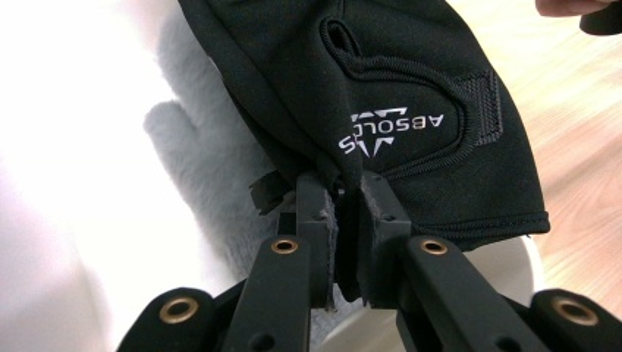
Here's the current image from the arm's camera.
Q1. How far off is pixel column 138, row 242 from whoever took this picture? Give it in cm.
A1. 19.2

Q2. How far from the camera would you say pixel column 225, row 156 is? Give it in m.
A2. 0.172

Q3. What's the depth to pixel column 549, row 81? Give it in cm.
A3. 33.0

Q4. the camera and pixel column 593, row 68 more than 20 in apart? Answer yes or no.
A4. No

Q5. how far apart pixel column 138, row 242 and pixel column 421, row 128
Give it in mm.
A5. 177

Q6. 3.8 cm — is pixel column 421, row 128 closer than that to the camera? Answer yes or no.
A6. No

